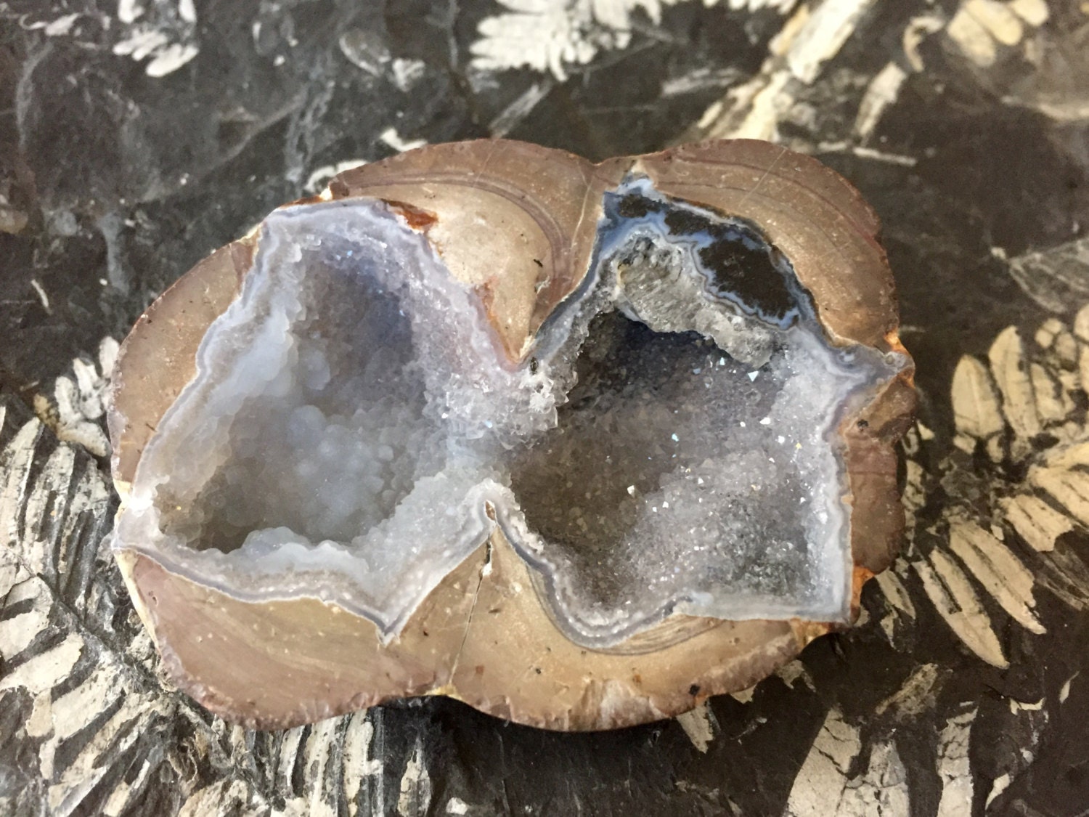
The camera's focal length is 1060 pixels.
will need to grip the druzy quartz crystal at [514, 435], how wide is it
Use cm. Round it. 8 cm.
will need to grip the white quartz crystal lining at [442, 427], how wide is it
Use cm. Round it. 7 cm.
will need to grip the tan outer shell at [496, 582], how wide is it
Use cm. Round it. 8 cm.
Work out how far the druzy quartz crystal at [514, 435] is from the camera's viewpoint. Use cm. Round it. 11 cm.
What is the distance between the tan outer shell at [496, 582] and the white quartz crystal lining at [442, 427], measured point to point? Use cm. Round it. 2 cm.
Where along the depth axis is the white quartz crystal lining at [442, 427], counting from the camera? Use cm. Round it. 11 cm.
